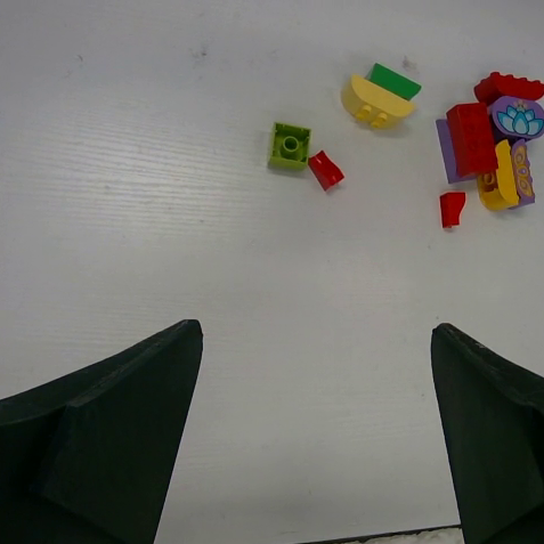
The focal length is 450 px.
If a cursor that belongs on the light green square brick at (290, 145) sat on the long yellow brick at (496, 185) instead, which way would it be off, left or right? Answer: right
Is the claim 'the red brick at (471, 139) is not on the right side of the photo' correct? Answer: no
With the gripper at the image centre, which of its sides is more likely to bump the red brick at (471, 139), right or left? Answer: right
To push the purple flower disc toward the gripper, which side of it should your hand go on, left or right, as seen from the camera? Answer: right
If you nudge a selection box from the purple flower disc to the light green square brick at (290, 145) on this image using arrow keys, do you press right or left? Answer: left
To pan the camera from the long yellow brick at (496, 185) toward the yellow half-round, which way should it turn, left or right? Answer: left
